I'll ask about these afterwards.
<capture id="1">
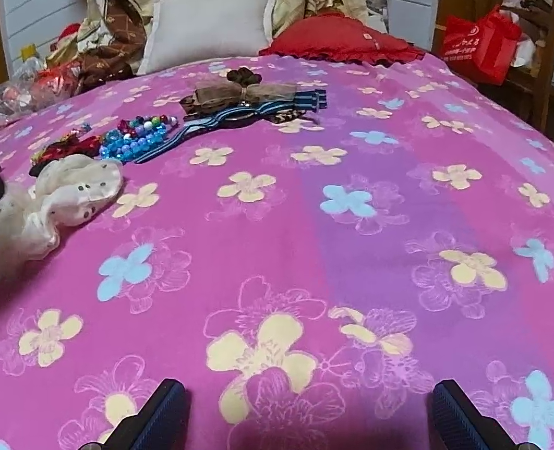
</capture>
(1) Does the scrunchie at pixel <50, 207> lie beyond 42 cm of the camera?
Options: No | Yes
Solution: No
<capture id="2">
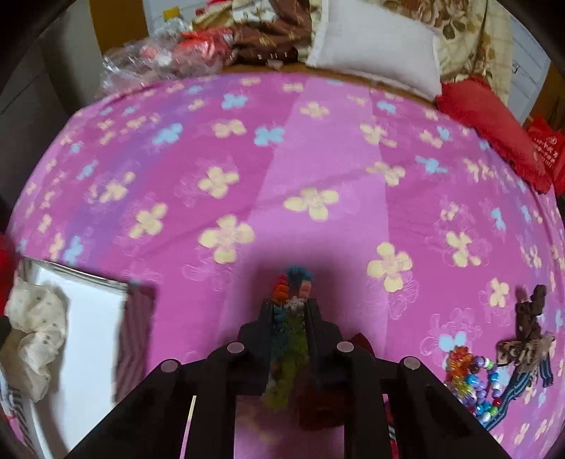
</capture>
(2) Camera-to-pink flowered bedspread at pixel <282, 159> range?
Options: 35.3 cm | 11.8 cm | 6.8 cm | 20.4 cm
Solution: 20.4 cm
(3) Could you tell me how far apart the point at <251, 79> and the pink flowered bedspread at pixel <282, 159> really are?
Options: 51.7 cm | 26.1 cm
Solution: 26.1 cm
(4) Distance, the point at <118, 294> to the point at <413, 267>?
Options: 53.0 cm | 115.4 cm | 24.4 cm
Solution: 24.4 cm
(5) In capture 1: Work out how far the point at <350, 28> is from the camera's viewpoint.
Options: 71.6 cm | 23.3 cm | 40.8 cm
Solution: 71.6 cm
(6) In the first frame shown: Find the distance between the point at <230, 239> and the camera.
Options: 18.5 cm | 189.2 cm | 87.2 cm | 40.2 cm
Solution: 18.5 cm
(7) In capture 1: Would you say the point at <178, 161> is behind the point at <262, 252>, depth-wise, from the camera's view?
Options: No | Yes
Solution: Yes
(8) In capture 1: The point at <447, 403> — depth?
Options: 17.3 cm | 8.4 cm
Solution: 8.4 cm
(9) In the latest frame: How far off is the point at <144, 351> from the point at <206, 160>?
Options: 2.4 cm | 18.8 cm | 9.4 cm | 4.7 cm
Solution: 18.8 cm
